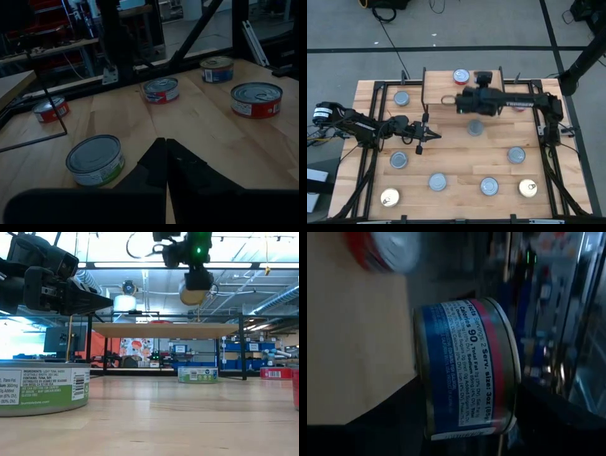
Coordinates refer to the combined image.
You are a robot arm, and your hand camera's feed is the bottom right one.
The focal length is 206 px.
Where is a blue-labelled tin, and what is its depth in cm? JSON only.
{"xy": [462, 367], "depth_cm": 8.6}
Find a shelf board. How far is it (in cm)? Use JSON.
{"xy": [307, 327], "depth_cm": 15.9}
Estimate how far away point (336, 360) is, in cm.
18.7
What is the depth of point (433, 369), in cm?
8.5
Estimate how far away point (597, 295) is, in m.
3.08
